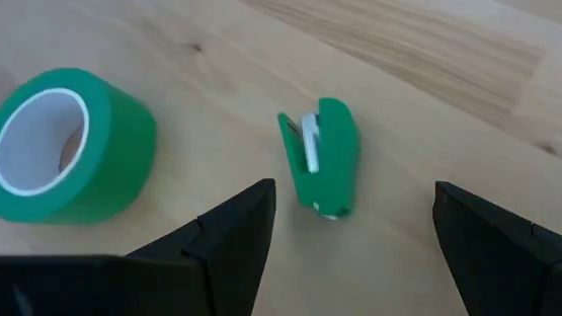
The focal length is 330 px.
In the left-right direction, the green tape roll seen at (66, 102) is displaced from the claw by 115 millimeters to the left.
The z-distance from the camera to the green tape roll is 133 millimeters.
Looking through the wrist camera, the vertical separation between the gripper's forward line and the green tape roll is 23 millimeters up.
